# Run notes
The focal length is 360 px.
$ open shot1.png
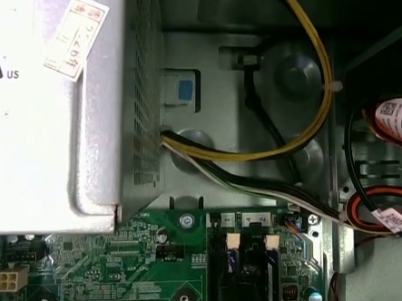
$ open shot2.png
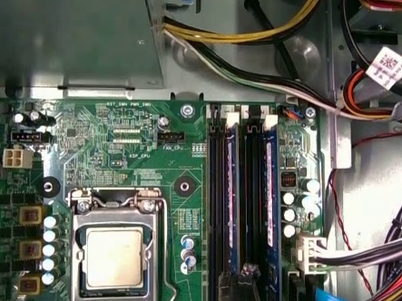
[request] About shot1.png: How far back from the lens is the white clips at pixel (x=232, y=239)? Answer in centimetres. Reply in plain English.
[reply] About 19.1 cm.
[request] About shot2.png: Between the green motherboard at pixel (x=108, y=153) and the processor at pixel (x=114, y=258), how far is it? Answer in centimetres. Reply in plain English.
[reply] approx 5.8 cm
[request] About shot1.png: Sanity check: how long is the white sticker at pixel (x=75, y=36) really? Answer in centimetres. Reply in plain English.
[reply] Roughly 1.4 cm at its longest.
